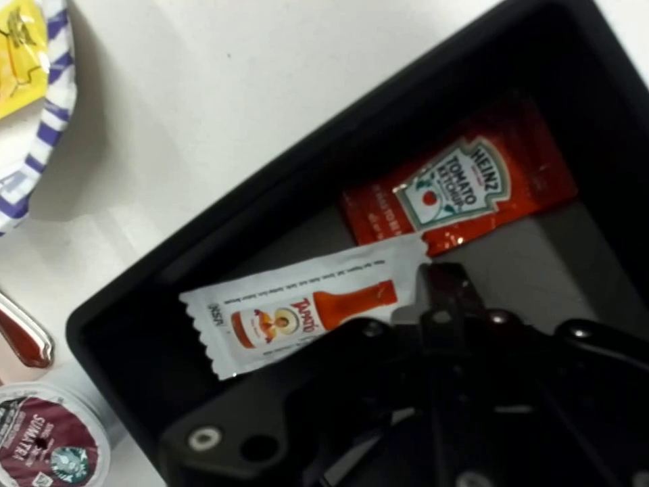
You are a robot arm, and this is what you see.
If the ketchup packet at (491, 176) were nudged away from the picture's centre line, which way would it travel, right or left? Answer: right
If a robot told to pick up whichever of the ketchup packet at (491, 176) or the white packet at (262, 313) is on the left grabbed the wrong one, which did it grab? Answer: the ketchup packet
